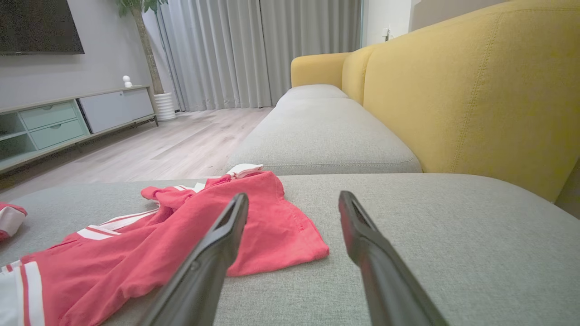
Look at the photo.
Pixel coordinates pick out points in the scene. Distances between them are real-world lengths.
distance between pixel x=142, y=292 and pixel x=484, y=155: 25.6 in
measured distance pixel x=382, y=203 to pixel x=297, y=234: 5.6 in
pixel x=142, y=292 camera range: 7.0 in
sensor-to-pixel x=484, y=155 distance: 19.2 in
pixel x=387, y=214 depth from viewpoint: 11.7 in
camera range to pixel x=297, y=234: 10.4 in
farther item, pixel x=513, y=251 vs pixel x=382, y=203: pixel x=382, y=203
